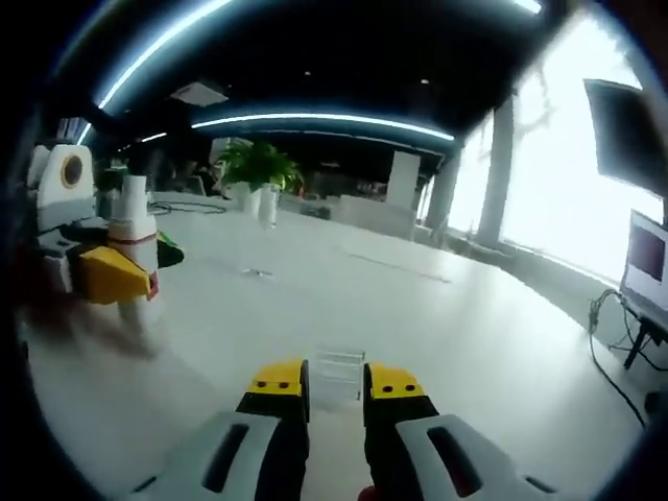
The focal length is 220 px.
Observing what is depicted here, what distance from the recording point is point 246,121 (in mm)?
3797

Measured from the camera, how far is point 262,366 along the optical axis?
5.29 inches

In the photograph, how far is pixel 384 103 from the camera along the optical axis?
9.616 ft

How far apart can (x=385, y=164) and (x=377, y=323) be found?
5420mm

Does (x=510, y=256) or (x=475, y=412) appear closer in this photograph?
(x=475, y=412)

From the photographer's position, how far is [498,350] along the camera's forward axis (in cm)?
20.3

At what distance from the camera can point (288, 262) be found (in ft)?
1.238

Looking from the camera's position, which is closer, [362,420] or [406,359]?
[362,420]

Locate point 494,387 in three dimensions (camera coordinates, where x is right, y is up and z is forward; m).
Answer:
(0.134, -0.117, 0.139)

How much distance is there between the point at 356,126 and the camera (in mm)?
3980

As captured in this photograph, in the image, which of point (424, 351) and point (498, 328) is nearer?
point (424, 351)

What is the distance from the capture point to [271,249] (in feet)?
1.403

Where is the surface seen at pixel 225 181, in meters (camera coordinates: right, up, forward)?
(-0.496, 0.322, 0.793)

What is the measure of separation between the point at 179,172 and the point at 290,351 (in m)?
5.641

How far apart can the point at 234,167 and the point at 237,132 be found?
16.084 feet

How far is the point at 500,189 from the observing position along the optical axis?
71.78 inches

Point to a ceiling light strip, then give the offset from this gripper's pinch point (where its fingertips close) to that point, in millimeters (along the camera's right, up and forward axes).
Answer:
[324,116], offset (-396, 2721, 3418)

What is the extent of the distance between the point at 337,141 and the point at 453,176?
9.093 feet
